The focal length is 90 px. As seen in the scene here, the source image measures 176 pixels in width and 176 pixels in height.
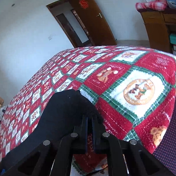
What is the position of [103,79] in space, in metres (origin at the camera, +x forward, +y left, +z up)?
(0.188, -0.032, 0.018)

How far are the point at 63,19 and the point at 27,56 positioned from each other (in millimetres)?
2574

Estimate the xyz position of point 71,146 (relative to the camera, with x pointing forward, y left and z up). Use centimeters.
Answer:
(6.2, 1.4, -4.8)

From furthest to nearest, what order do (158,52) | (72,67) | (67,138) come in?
(72,67) > (158,52) > (67,138)

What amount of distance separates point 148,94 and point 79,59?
20.10 inches

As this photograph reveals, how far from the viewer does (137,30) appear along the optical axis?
1387mm

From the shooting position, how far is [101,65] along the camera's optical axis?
10.28 inches

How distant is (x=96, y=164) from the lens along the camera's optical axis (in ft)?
0.276

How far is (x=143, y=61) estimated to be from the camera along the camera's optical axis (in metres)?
0.155

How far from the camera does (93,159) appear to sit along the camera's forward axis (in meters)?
0.090

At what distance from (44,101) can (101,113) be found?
338mm

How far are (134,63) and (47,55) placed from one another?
7.997ft

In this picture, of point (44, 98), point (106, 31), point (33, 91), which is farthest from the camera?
point (106, 31)

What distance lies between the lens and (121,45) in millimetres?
1929

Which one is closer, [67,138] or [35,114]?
[67,138]

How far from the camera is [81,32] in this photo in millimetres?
3652

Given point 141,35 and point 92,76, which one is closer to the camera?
point 92,76

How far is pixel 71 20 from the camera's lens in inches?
126.72

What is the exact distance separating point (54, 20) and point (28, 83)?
1.927 m

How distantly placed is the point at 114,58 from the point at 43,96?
0.401 m

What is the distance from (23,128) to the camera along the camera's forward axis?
0.327m

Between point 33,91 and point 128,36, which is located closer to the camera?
point 33,91

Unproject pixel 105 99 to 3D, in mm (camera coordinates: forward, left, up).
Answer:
(144, -29, -19)
